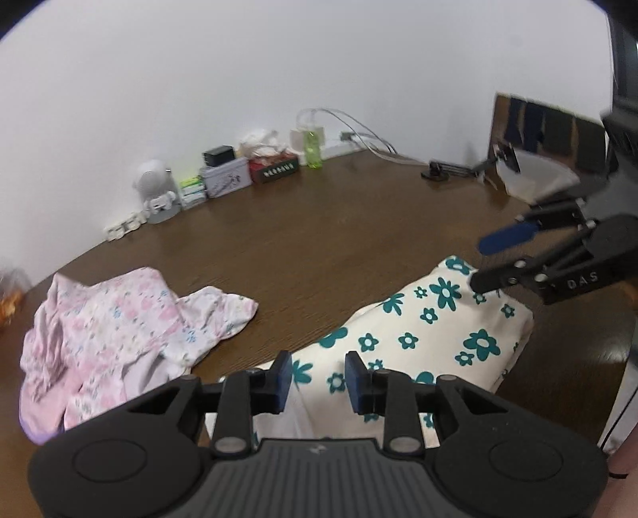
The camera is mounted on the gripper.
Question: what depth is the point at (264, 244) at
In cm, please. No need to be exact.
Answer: 42 cm

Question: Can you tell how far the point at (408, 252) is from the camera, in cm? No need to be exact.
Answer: 37 cm

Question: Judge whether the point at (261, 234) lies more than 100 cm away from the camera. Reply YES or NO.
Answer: NO

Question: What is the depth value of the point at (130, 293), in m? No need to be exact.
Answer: 0.31 m

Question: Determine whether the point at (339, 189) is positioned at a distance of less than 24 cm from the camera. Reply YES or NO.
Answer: NO

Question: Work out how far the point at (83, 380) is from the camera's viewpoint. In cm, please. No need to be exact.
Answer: 23 cm

